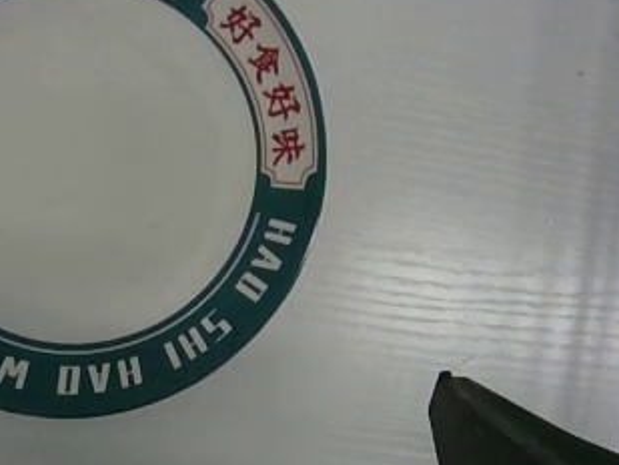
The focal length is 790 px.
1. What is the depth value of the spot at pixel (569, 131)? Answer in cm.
Approximately 29.6 centimeters.
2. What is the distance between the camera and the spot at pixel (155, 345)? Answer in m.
About 0.277 meters from the camera.
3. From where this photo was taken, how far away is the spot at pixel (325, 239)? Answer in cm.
Maybe 28.6 centimeters.
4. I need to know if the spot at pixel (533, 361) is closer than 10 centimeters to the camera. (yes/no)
no
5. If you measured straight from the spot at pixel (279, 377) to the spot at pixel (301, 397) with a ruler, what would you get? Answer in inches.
Approximately 0.4 inches.
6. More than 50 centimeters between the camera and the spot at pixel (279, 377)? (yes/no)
no
